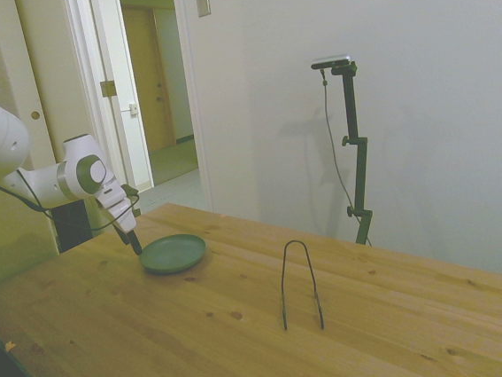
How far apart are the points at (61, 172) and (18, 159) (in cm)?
17.6
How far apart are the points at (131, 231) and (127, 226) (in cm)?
5.6
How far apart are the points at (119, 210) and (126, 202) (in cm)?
2.5
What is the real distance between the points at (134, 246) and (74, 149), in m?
0.303
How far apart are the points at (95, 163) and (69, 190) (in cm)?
8.3
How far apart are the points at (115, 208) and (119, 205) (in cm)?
1.2
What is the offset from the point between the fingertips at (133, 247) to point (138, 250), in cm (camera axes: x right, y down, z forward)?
2.5, 0.0, -4.1
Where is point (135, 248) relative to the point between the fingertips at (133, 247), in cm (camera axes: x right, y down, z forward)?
1.9, -0.7, -4.8
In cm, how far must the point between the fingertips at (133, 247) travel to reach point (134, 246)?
5.9
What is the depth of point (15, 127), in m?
0.576
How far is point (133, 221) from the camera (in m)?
0.867
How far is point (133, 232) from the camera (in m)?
0.915
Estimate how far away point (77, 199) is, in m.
0.787
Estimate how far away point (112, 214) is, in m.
0.842
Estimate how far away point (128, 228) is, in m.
0.862
